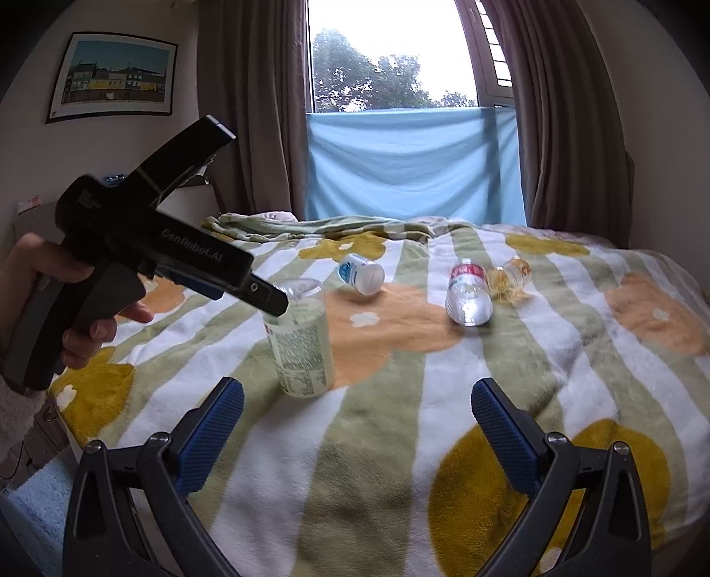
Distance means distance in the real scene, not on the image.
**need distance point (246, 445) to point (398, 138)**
1324 millimeters

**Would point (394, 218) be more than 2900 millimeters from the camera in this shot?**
nope

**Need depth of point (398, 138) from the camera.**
1114 millimeters

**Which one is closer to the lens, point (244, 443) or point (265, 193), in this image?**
point (244, 443)

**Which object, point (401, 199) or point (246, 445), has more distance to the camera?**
point (401, 199)

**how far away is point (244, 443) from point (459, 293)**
296 millimeters

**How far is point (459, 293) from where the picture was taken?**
333 millimeters

